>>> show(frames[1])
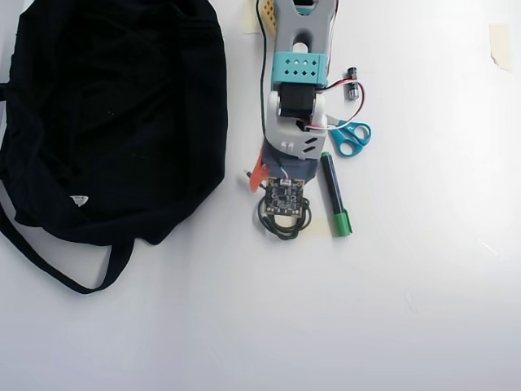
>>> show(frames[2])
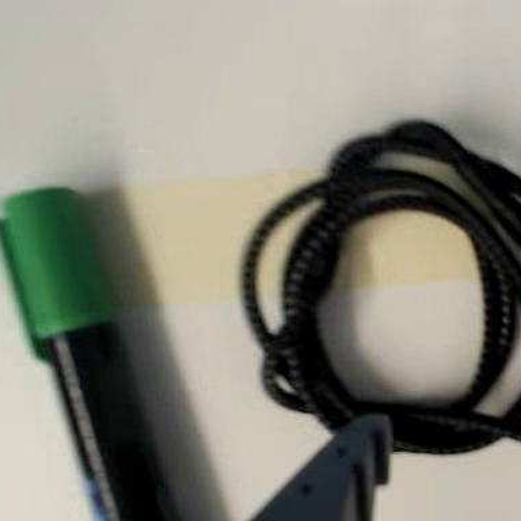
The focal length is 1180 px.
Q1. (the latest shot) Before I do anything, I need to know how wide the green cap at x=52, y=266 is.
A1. Roughly 1.9 centimetres

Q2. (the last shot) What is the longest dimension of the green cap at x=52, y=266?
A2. Roughly 3.2 centimetres

